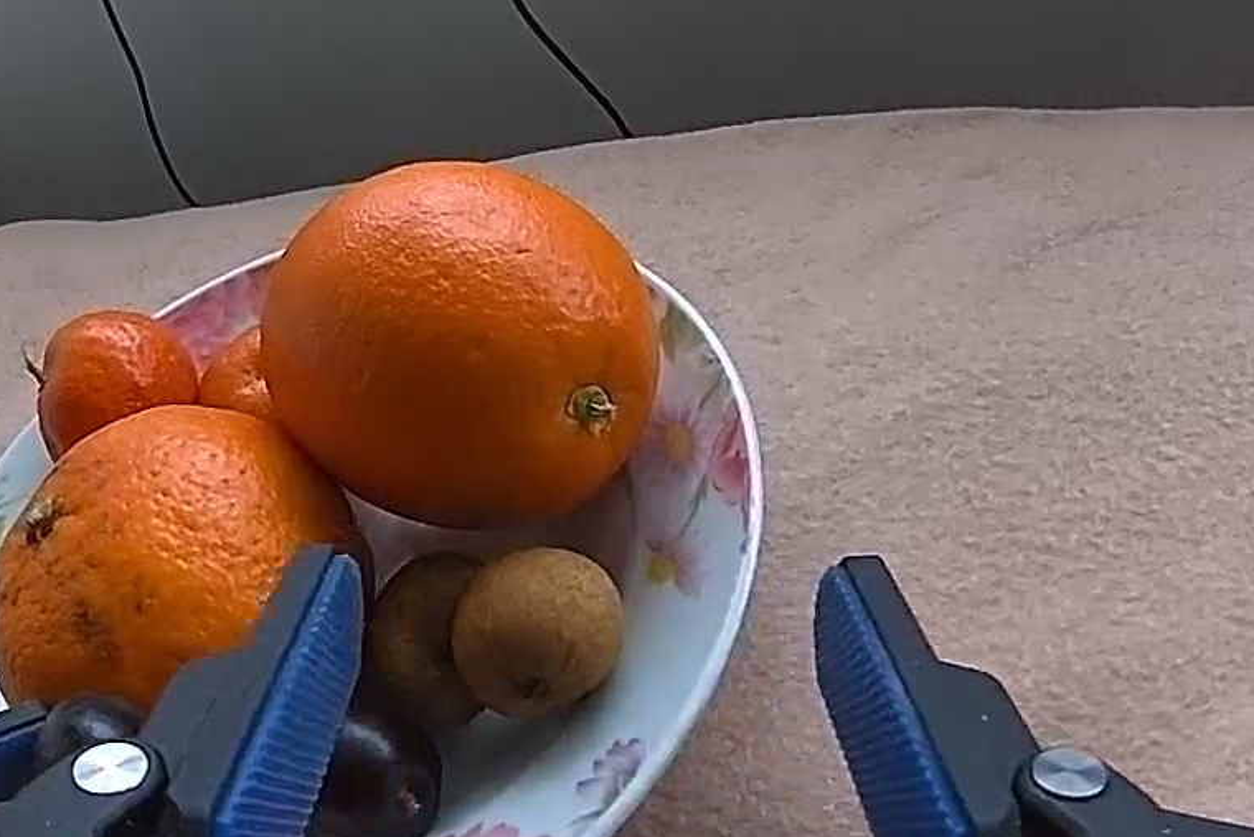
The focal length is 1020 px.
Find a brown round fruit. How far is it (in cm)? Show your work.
Location: (540, 624)
Edges: (452, 633), (622, 633)
Span in the image = 622 - 452 = 170 px
Physical span ≈ 2.6 cm
Distance from the camera = focal length · physical span / span in the image = 1020 · 2.6 / 170 = 15.6 cm
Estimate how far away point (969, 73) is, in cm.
40.3
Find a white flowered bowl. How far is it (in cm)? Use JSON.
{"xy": [540, 796], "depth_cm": 13.7}
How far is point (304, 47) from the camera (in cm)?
45.7
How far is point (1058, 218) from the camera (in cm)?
23.1
